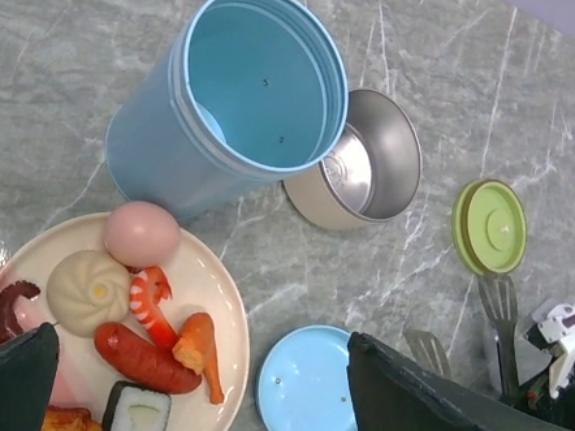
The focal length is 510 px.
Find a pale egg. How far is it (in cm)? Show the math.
Pixel: (141, 232)
Endpoints: (107, 218), (174, 252)
Apparent size = √((174 − 107)² + (252 − 218)²) = 75 px
Physical size ≈ 5.3 cm
Distance from the camera = focal length × physical size / apparent size = 510 × 5.3 / 75 = 36.0 cm
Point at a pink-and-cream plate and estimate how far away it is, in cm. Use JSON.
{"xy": [230, 306], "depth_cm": 42.1}
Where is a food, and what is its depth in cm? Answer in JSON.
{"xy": [147, 358], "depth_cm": 35.2}
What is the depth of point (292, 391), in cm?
44.7
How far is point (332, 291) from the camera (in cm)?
48.4
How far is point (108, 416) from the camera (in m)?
0.36
